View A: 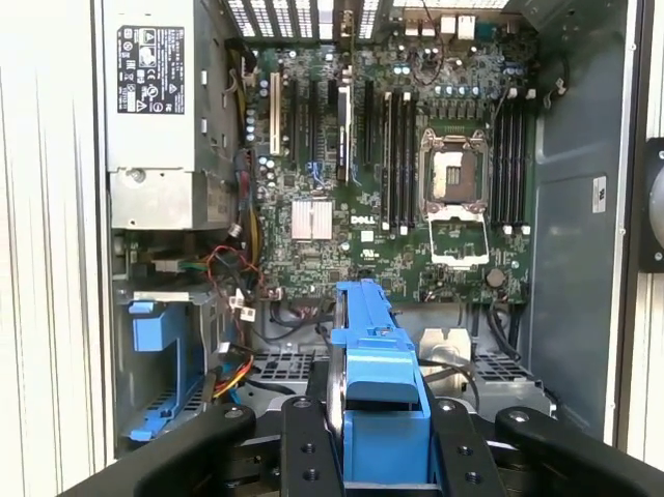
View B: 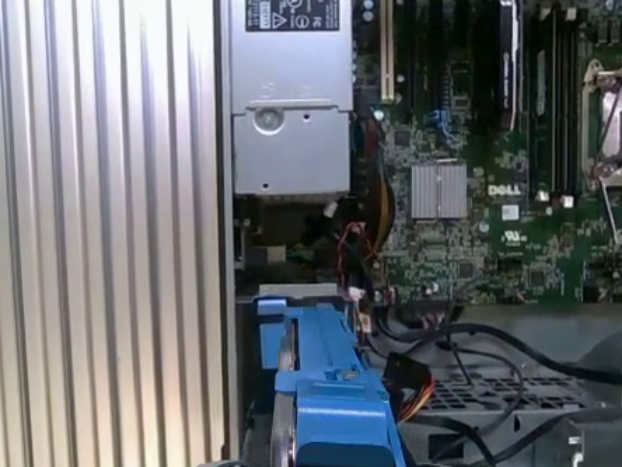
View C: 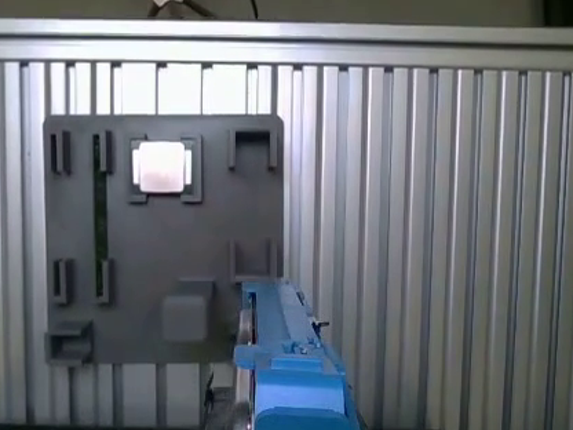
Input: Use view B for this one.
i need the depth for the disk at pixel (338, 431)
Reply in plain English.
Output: Somewhere near 10.1 cm.
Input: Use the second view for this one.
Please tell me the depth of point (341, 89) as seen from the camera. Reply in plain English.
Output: Maybe 30.9 cm.
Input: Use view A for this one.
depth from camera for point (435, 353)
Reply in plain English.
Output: 39.0 cm from the camera.
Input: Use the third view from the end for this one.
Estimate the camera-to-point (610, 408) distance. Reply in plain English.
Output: Maybe 33.0 cm.
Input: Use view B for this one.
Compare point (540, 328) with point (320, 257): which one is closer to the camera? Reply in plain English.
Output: Going with point (320, 257).
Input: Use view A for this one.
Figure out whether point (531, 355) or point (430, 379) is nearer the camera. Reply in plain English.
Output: Point (430, 379) is closer to the camera.
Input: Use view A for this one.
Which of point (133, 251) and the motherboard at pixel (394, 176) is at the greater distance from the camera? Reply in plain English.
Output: The more distant is the motherboard at pixel (394, 176).
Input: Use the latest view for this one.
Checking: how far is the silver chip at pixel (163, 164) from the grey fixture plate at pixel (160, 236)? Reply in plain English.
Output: Close to 6.2 cm.
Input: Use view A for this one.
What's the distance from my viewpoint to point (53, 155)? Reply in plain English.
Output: 47.7 cm.
